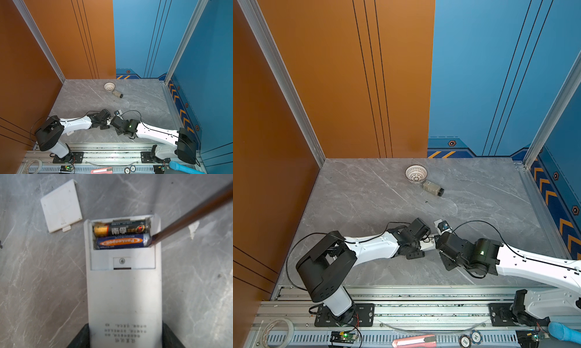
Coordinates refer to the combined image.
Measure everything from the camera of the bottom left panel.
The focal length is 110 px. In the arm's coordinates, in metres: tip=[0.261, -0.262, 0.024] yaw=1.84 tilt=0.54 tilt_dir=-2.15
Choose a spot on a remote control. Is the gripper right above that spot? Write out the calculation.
Remote control: at (124, 298)
Going straight down, the gripper lands at: (125, 330)
Error right in the picture ≈ 0.003 m
Error up in the picture ≈ 0.030 m
Picture right, in the arm's axes = (cos(yaw), sin(yaw)) = (cos(1.84), sin(1.84)) = (-0.266, 0.964)
Picture up, in the arm's axes = (-sin(yaw), cos(yaw)) = (-0.964, -0.266)
Move = error right * picture right + error up * picture up = 0.003 * (-0.266, 0.964) + 0.030 * (-0.964, -0.266) = (-0.030, -0.005) m
Goal = tip + move = (0.261, -0.262) + (-0.030, -0.005) = (0.231, -0.267) m
Length of the move = sqrt((-0.030)^2 + (-0.005)^2) = 0.030 m
Lined up (within 0.02 m)? 0.030 >= 0.02, so no
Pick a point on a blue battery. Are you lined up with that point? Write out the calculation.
Blue battery: at (120, 241)
Going straight down, the gripper lands at: (125, 330)
Error right in the picture ≈ -0.001 m
Error up in the picture ≈ 0.070 m
Picture right, in the arm's axes = (cos(yaw), sin(yaw)) = (cos(1.84), sin(1.84)) = (-0.266, 0.964)
Picture up, in the arm's axes = (-sin(yaw), cos(yaw)) = (-0.964, -0.266)
Move = error right * picture right + error up * picture up = -0.001 * (-0.266, 0.964) + 0.070 * (-0.964, -0.266) = (-0.067, -0.020) m
Goal = tip + move = (0.261, -0.262) + (-0.067, -0.020) = (0.194, -0.282) m
Length of the move = sqrt((-0.067)^2 + (-0.020)^2) = 0.070 m
Lined up (within 0.02 m)? 0.070 >= 0.02, so no
